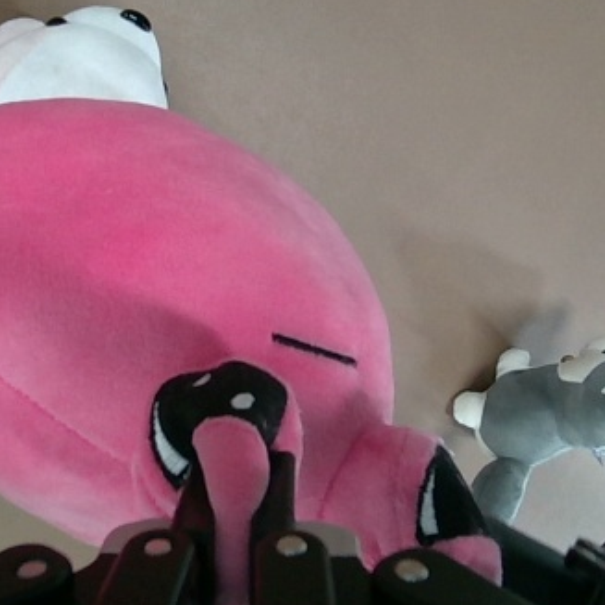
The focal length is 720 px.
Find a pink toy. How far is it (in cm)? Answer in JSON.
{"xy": [106, 302], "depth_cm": 19.5}
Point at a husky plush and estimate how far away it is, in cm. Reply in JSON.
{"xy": [596, 400], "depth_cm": 69.0}
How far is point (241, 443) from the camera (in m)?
0.146
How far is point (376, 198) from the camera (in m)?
0.630
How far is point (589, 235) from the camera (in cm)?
78.3
